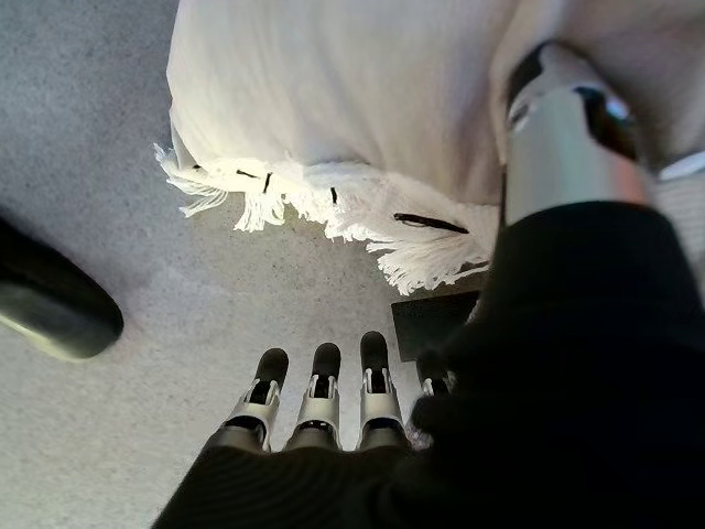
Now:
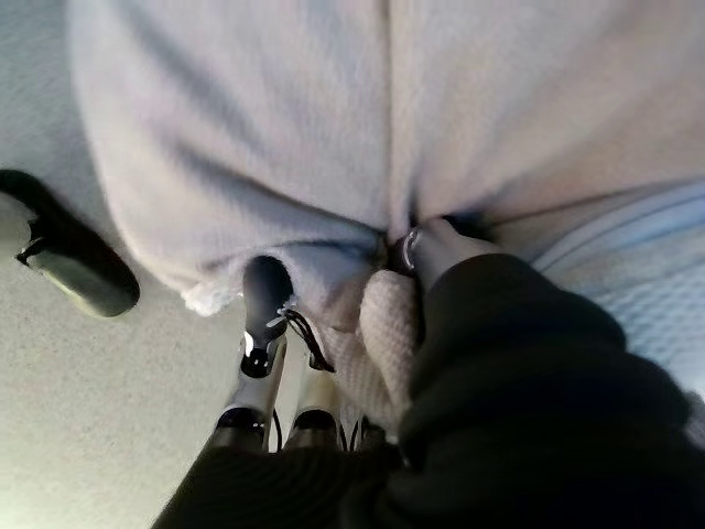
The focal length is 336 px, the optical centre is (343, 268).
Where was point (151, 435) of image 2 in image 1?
[147, 511]
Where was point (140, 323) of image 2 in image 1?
[119, 375]
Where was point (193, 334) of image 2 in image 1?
[185, 377]
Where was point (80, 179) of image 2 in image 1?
[27, 209]
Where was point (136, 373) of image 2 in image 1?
[119, 437]
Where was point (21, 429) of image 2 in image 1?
out of view
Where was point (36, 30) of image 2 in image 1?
out of view
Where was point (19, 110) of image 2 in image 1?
out of view
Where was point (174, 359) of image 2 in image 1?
[166, 412]
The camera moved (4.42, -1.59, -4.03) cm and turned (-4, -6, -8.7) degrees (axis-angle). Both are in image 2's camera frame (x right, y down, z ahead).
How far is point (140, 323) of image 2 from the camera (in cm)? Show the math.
Same point in image 1: (119, 375)
Lens distortion: small
With the camera's turn undone = (119, 375) rotated by (4, 6, 8.7) degrees = (159, 314)
Disparity in x = 159 - 140 = 19 px
Pixels from centre = 159 - 343 = -184 px
Depth = (focal length × move right - pixels from centre × move ahead) / disparity = (336 × 4.42 - (-184) × (-4.03)) / 19 = (1485.12 - 741.52) / 19 = 743.6 / 19 = 39.1 cm
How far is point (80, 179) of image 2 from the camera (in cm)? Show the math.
Same point in image 1: (27, 209)
Lens distortion: small
With the camera's turn undone = (27, 209) rotated by (4, 6, 8.7) degrees = (95, 149)
Disparity in y = 149 - 179 = -30 px
Pixels from centre = 149 - 268 = -119 px
Depth = (focal length × move down - pixels from centre × move ahead) / disparity = (336 × (-1.59) - (-119) × (-4.03)) / (-30) = (-534.24 - 479.57) / (-30) = -1013.81 / (-30) = 33.8 cm
